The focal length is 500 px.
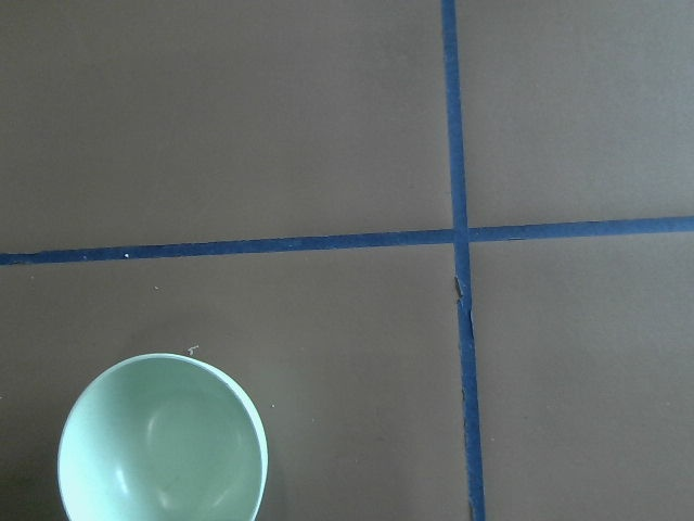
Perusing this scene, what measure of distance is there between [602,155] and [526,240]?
0.078 m

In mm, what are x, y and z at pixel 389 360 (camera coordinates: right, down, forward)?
(29, 71, 351)

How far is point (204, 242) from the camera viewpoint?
378 millimetres

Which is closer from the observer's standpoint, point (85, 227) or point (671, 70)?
point (671, 70)

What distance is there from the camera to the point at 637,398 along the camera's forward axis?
1.074 feet

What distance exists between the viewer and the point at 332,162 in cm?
37.0

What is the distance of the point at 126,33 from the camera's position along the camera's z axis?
40.3 cm

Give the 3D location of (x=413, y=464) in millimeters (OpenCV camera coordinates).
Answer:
(45, 140, 342)

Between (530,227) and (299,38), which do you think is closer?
(530,227)

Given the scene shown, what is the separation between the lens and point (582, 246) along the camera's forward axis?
341mm

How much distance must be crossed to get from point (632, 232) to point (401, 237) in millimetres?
155

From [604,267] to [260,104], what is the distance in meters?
0.273

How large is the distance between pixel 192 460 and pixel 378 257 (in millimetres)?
195

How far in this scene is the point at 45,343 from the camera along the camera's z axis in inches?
15.26

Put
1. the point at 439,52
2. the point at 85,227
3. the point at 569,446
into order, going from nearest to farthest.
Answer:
the point at 569,446 → the point at 439,52 → the point at 85,227

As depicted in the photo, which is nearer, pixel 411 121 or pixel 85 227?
pixel 411 121

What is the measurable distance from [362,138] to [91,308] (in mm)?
244

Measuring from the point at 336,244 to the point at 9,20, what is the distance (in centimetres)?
34.1

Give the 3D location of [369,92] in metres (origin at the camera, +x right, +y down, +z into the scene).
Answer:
(0.015, -0.123, 0.371)

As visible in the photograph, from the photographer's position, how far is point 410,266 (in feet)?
1.166

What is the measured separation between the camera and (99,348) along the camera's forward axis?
0.381 meters

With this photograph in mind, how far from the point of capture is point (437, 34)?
36.8cm

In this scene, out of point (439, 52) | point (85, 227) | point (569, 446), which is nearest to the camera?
point (569, 446)
